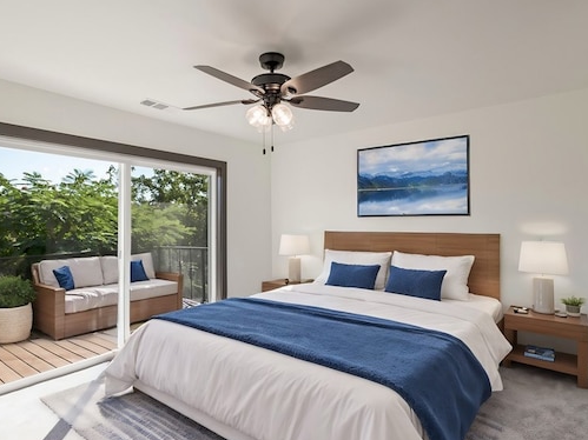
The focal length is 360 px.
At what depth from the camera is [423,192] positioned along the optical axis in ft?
13.6

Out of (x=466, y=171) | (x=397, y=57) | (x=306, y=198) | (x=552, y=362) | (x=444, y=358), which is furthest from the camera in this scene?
(x=306, y=198)

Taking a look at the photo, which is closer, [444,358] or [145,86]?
[444,358]

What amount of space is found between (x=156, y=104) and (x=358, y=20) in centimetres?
211

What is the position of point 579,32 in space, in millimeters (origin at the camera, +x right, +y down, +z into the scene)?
(1707, -1129, 2326)

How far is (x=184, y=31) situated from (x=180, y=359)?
204 cm

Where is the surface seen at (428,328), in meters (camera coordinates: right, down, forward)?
(0.90, 0.74, 2.52)

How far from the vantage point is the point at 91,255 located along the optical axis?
3.45m

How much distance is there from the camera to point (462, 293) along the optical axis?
3.49 meters

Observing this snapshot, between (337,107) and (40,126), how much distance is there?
2.46 meters

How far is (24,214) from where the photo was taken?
2.98 m

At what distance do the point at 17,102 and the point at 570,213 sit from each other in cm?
479

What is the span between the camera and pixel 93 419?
2.37m

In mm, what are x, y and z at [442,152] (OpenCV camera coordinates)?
(1576, -722, 4022)

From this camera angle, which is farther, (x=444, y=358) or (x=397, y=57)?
(x=397, y=57)

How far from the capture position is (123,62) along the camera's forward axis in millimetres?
2538

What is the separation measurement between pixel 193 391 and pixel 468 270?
9.12 ft

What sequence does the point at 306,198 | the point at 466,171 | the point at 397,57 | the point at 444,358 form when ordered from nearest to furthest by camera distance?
1. the point at 444,358
2. the point at 397,57
3. the point at 466,171
4. the point at 306,198

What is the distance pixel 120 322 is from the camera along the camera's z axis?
11.8ft

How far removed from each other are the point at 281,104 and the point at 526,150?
2528mm

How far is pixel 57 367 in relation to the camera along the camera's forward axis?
10.0 feet

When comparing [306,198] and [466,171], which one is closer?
[466,171]

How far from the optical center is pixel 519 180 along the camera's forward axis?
11.9 ft
